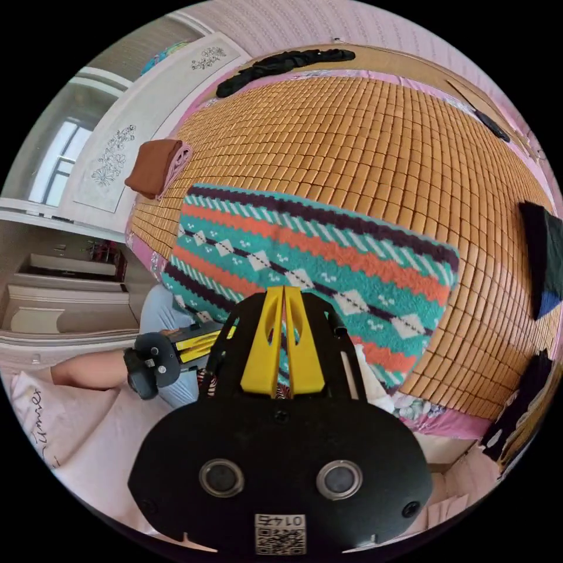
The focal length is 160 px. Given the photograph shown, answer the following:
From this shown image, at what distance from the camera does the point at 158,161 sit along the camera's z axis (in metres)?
0.490

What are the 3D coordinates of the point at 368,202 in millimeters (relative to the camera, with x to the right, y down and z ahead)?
(163, -162, 263)

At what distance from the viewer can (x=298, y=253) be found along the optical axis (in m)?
0.257

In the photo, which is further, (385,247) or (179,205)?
(179,205)

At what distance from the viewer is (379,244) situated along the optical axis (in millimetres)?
199

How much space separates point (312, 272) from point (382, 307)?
11.4 cm

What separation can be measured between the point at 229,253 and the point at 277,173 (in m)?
0.224

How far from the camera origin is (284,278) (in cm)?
26.9

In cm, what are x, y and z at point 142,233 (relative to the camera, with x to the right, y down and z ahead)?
(-70.6, -27.3, 63.0)

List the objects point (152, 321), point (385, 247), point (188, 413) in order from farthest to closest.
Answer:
point (152, 321) → point (385, 247) → point (188, 413)

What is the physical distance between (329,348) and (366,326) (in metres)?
0.164

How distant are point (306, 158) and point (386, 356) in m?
0.430

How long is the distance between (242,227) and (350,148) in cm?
30.8

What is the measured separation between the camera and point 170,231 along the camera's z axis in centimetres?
49.8

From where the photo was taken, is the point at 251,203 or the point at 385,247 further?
the point at 251,203

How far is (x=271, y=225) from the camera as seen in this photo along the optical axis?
0.277 metres

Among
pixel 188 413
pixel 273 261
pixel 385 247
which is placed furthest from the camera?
pixel 273 261

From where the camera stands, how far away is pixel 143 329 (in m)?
0.427

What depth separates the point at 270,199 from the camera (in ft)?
0.916

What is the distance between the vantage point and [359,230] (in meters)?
0.214

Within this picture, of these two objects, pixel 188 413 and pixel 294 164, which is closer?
pixel 188 413

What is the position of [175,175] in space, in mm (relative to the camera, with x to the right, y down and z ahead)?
(-467, -492, 531)

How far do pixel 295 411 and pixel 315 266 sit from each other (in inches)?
8.52
